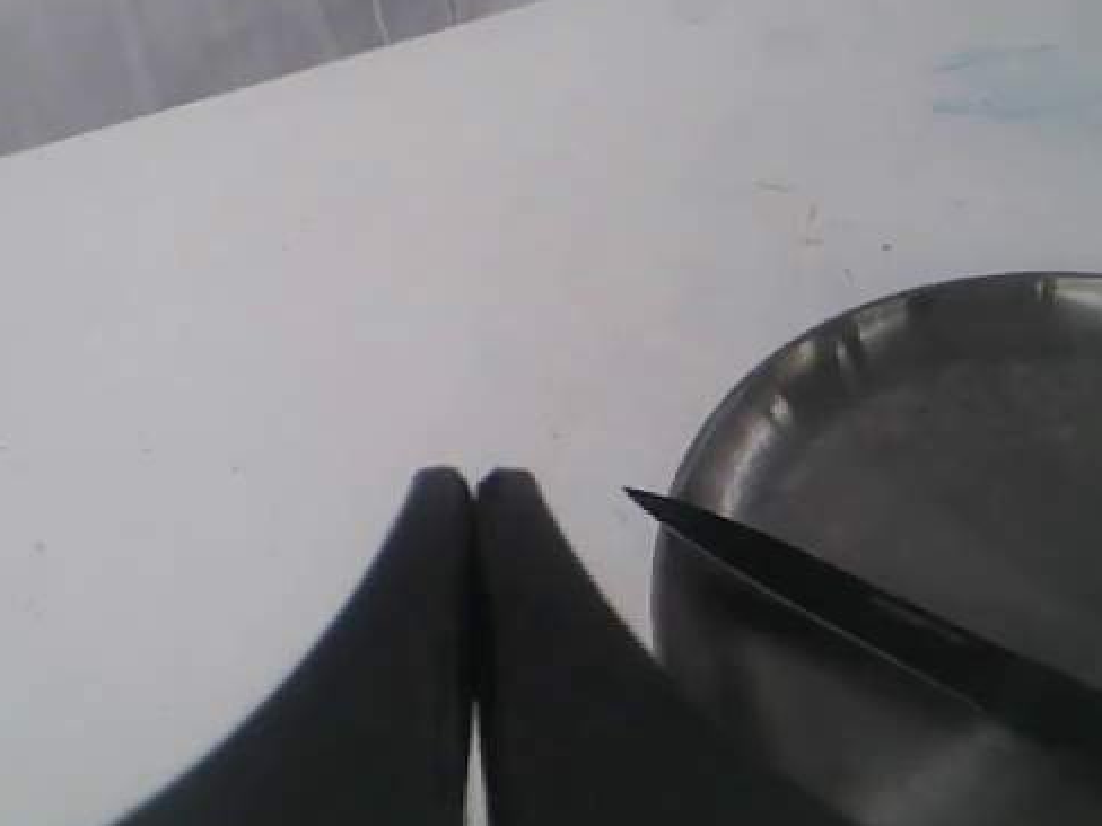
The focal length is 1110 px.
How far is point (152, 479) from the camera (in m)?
0.445
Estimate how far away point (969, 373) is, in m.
0.399
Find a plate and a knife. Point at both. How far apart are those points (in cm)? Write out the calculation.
Plate: at (947, 441), depth ≈ 38.0 cm
Knife: at (1021, 693), depth ≈ 31.0 cm
Gap in the image plane ≈ 5.9 cm
Depth gap = 38.0 - 31.0 = 7.0 cm
Distance = √(gap in the image plane² + depth gap²) = √(5.9² + 7.0²) = 9.2 cm
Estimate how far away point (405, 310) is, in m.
0.495
